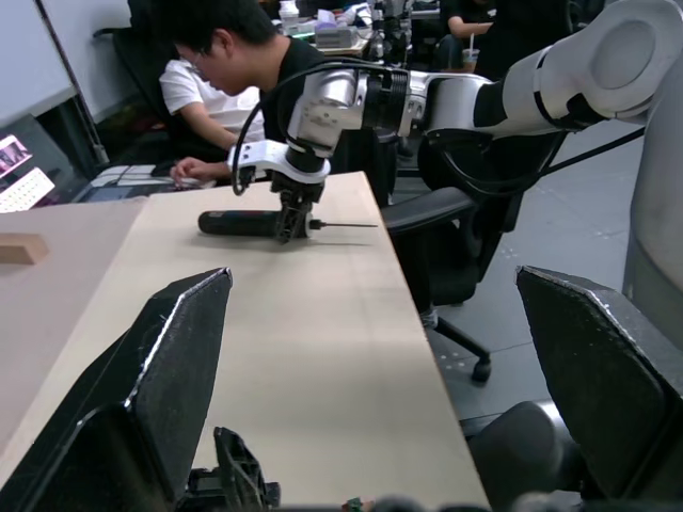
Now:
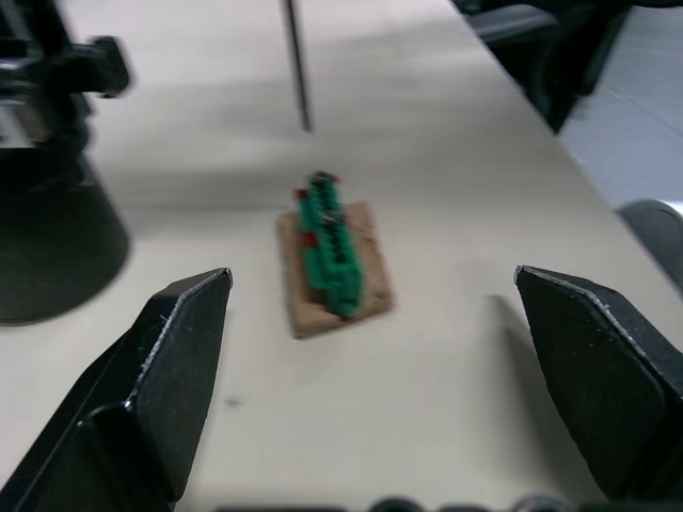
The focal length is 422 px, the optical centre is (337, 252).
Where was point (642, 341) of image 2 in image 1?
on the gripper
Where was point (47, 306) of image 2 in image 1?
out of view
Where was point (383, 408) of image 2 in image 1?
out of view
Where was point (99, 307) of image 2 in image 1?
out of view
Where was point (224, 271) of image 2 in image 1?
on the gripper
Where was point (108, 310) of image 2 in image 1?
out of view
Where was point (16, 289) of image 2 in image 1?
out of view
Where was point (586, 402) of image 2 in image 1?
on the gripper
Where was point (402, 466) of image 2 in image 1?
out of view
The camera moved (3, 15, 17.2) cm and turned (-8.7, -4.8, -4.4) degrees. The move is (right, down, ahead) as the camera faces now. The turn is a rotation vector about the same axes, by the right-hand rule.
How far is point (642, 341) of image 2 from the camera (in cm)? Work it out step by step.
Match in image 1: it moves with the camera, so can't triangulate
Depth by eye ≈ 6.3 cm
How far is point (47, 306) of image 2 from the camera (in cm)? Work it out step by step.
Match in image 1: out of view, so can't triangulate
Depth by eye ≈ 12.0 cm
